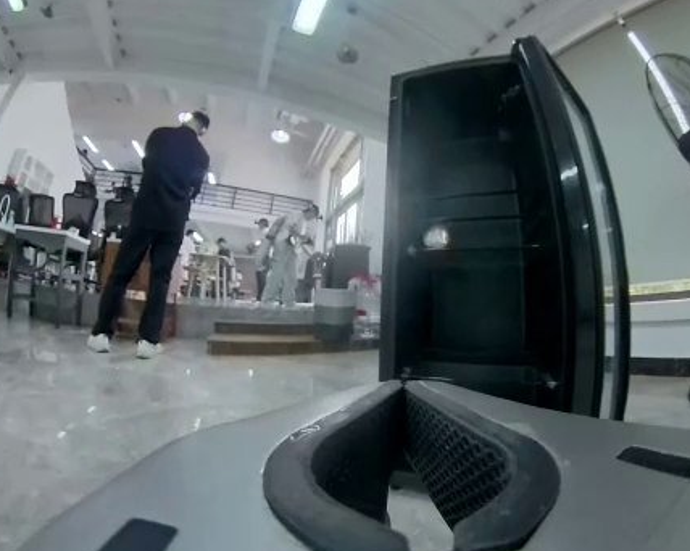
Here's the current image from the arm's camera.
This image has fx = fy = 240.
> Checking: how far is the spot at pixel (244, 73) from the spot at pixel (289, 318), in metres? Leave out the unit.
2.863
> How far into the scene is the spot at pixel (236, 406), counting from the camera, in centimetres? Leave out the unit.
89.7
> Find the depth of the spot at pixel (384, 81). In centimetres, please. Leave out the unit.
237.6
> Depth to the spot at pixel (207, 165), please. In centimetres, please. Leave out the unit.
164.5
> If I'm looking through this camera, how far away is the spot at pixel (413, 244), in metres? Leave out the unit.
0.541
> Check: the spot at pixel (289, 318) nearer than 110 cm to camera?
no
